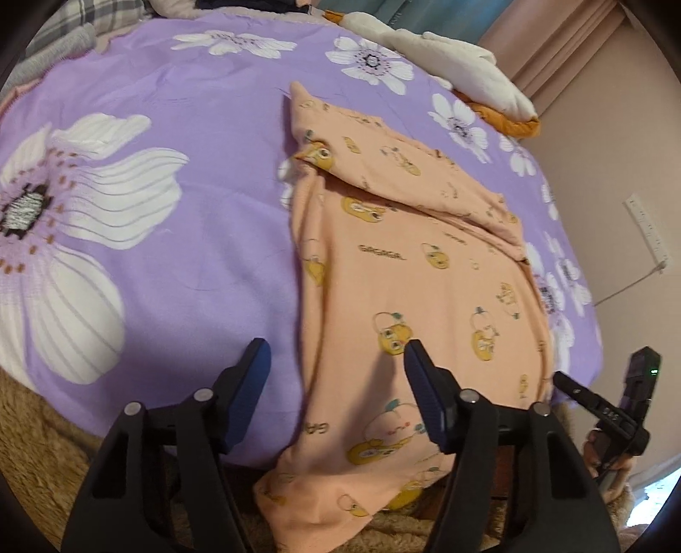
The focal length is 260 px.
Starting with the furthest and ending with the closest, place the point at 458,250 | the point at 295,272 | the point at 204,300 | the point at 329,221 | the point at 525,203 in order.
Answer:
the point at 525,203 → the point at 458,250 → the point at 329,221 → the point at 295,272 → the point at 204,300

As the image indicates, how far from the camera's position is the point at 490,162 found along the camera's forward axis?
22.35 inches

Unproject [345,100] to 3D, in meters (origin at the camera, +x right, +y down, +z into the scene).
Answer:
(0.006, -0.254, 0.312)

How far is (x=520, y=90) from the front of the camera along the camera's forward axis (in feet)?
3.260

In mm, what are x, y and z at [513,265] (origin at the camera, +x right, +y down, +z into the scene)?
(210, -15, 271)

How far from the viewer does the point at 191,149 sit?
0.460 feet

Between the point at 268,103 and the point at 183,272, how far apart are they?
0.207 m

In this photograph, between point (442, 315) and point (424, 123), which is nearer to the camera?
point (442, 315)

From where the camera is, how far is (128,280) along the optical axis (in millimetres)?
88

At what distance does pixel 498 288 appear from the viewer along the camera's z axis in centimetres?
22.4

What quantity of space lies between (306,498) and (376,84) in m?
0.635

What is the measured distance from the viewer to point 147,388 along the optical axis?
75 millimetres

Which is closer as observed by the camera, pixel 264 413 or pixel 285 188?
pixel 264 413

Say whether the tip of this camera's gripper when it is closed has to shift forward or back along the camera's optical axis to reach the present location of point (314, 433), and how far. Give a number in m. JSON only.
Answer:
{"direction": "back", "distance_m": 0.033}

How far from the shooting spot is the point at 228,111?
0.180 meters

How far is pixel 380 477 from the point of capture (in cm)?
11.2

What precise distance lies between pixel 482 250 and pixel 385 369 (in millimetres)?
187

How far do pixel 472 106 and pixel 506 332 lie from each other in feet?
2.570

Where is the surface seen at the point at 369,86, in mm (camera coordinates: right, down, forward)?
(54, -376, 412)

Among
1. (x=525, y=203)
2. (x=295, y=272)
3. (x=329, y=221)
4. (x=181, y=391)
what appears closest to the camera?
(x=181, y=391)

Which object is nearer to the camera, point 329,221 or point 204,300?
point 204,300

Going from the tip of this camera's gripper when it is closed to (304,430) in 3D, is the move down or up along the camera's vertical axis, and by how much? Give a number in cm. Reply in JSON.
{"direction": "down", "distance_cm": 3.0}

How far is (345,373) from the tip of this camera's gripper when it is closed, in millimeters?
19

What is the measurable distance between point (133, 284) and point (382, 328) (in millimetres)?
125

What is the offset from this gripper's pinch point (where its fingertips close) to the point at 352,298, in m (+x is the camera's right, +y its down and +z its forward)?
(0.006, -0.024, 0.002)

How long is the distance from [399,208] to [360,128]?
0.109 meters

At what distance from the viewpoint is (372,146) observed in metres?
0.235
